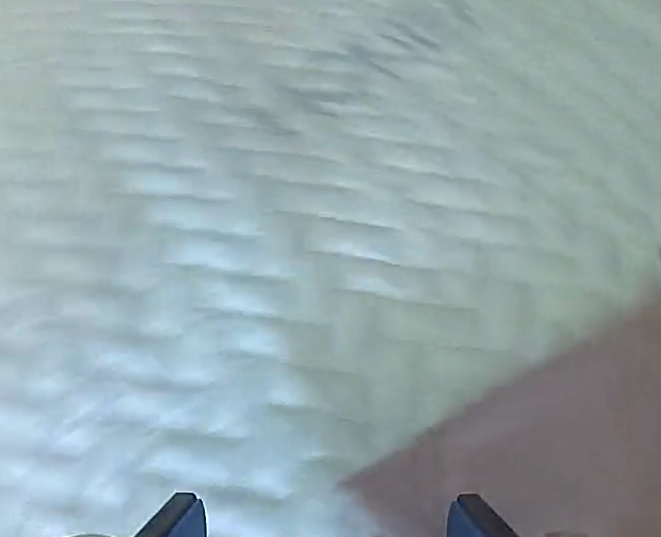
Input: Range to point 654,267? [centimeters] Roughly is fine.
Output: Approximately 25cm.
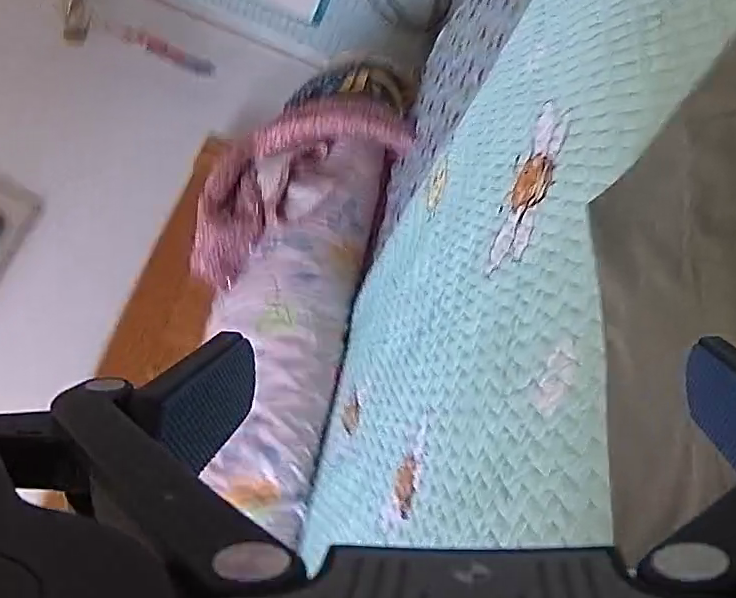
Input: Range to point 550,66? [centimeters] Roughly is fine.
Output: Approximately 78cm.
